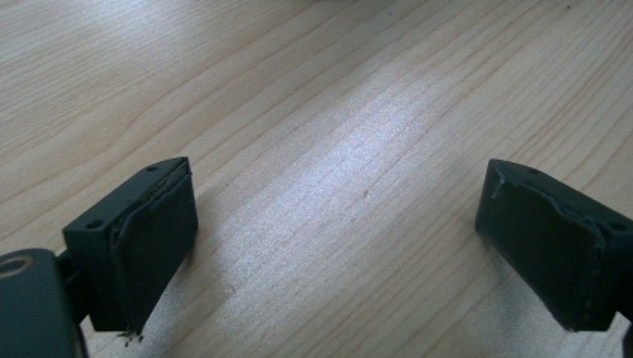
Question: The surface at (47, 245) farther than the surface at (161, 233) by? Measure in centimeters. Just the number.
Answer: 3.2

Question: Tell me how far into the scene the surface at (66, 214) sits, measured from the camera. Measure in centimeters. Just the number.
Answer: 10.0

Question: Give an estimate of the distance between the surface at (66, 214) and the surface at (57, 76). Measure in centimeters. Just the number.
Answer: 5.8

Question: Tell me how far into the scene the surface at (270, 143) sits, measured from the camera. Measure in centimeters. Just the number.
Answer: 11.1

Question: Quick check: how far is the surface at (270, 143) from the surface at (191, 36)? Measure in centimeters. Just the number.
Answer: 6.1

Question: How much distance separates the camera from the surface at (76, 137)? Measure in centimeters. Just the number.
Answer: 11.1

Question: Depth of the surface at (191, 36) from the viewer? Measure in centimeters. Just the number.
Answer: 13.1

